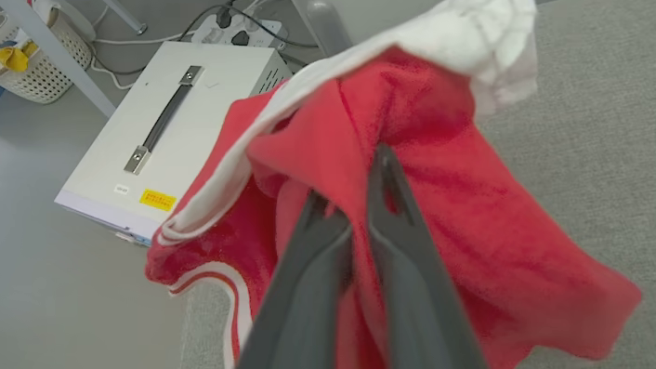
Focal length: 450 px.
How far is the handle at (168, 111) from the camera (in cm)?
64.9
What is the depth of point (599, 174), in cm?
22.9
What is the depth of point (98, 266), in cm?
78.9
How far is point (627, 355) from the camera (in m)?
0.186
